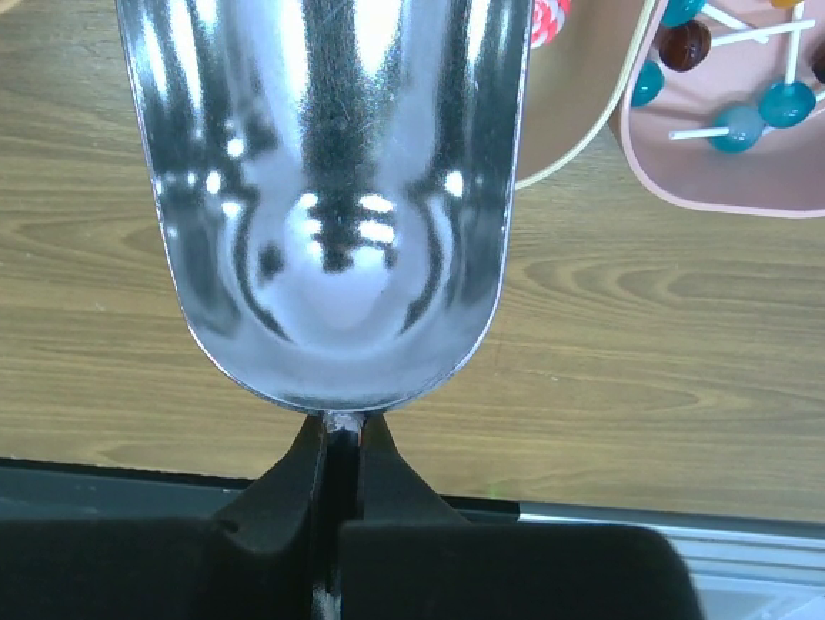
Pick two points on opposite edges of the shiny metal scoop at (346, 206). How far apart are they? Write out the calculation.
Physical size ≈ 6.0 cm
Edge pixels: (157, 206), (510, 206)
Size in pixels = 510 - 157 = 353 px
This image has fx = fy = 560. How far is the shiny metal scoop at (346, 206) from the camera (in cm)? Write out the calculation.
Distance from the camera = focal length × physical size / size in pixels = 560 × 6.0 / 353 = 9.5 cm
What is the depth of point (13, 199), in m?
0.227
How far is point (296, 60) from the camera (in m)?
0.084
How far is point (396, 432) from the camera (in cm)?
33.0
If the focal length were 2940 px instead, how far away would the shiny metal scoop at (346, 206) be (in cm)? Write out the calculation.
Distance from the camera = focal length × physical size / size in pixels = 2940 × 6.0 / 353 = 50.0 cm
